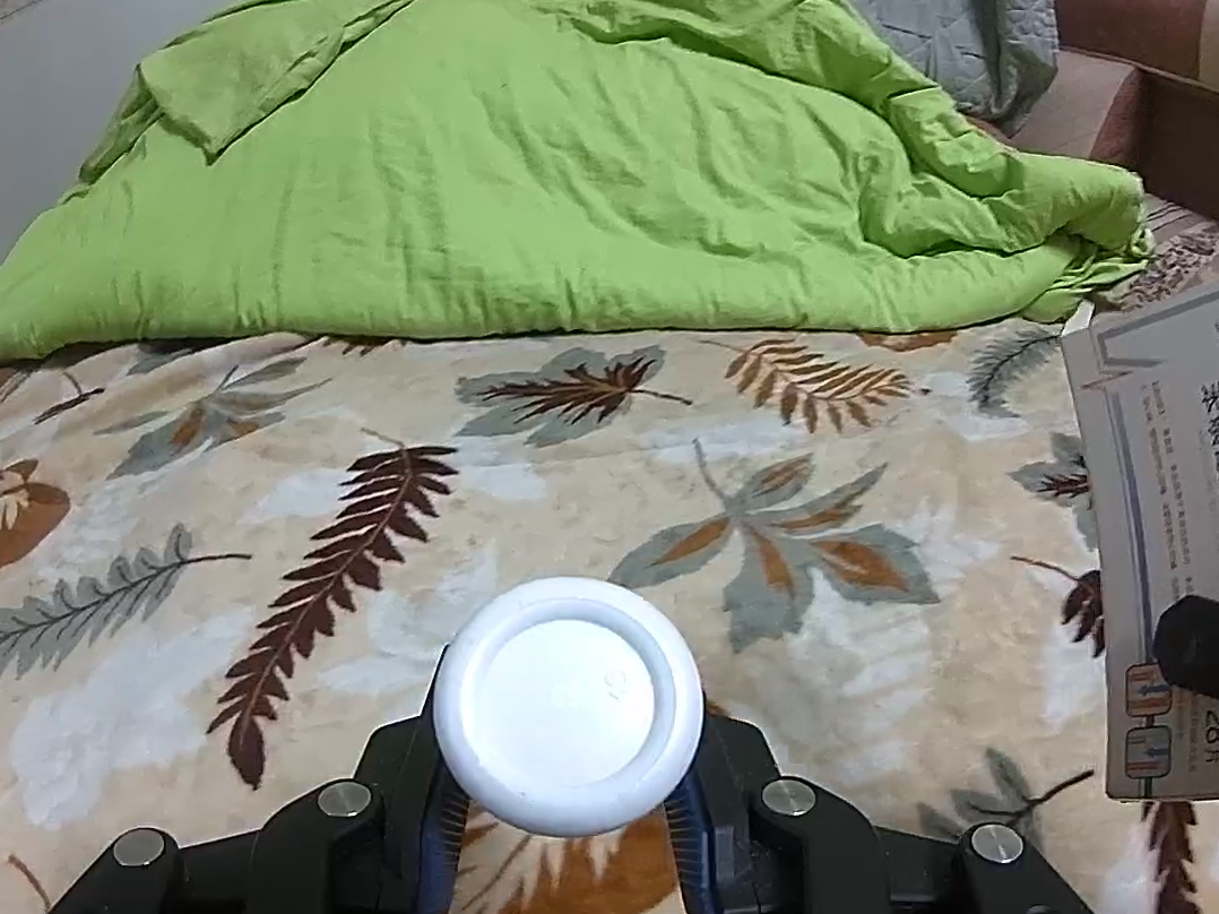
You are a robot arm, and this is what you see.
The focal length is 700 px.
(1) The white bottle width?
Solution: 29 millimeters
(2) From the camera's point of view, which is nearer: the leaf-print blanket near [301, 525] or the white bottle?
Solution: The white bottle
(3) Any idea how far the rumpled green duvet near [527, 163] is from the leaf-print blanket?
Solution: 410 millimeters
